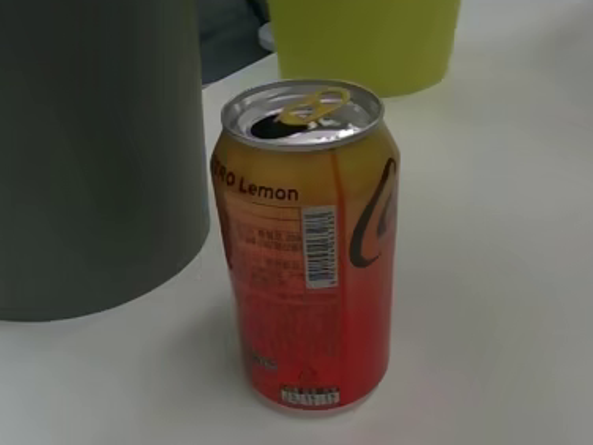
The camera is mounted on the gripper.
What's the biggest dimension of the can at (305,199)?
5.0 inches
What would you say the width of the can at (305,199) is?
2.4 inches
